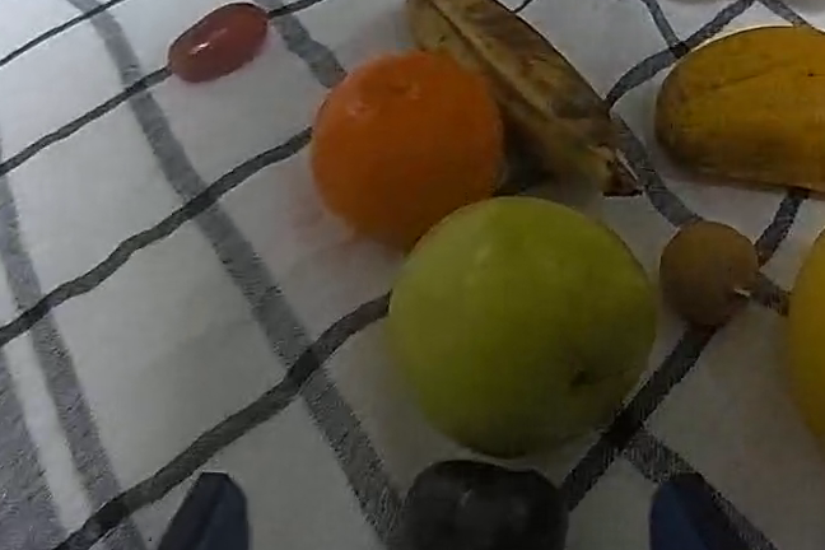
Real-world size check: the green apple or the small brown fruit at x=708, y=262, which is smaller?
Answer:
the small brown fruit
In terms of the image's left and right, which way does the green apple go to reach the mango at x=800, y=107?
Answer:
right
The small brown fruit at x=708, y=262 won't move. To reach it, does the mango go up or down in the image?
Answer:
down
To bring the green apple over to the mango, does the robot need to move it down or up in the image?
Answer:
up
To end up at the green apple, should the small brown fruit at x=708, y=262 be nudged left or right?
Answer:
left
